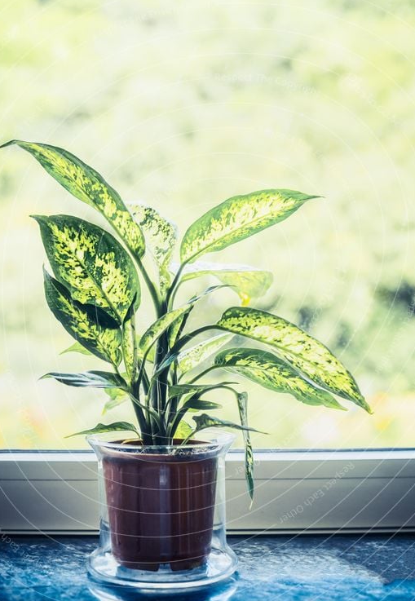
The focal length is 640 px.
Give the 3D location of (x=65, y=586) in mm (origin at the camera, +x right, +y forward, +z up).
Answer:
(-146, 656, -295)

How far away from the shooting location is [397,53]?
86 centimetres

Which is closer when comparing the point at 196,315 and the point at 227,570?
the point at 227,570

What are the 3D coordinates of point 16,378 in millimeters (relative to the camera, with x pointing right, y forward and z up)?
(-259, 865, -106)

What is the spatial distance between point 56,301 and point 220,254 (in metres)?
0.30

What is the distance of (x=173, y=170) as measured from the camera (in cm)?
87

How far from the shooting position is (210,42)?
2.89ft

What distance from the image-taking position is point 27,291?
864 mm

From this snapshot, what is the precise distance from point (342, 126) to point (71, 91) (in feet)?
1.23

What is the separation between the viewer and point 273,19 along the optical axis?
876mm

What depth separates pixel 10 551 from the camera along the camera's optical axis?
754 millimetres

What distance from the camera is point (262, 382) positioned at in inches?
25.3

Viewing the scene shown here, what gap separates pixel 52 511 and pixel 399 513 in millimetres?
435

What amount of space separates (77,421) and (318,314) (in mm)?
358

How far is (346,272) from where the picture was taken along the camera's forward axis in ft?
2.81

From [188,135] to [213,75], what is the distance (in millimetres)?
92

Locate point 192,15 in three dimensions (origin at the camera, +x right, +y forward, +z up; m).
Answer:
(-0.02, 0.88, 0.40)

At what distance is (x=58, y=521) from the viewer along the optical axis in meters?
0.80

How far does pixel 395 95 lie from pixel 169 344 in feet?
1.59

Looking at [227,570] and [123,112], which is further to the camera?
[123,112]

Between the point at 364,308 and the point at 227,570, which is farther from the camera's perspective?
the point at 364,308
